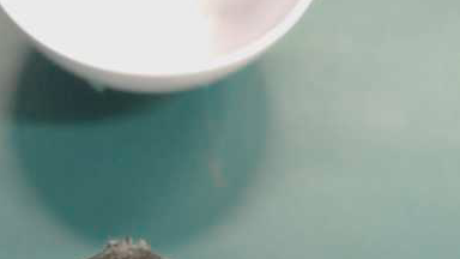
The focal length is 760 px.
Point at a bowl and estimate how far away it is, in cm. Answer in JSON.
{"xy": [108, 16], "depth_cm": 31.2}
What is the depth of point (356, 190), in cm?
28.2
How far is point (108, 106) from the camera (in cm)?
30.2
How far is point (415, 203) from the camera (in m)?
0.28
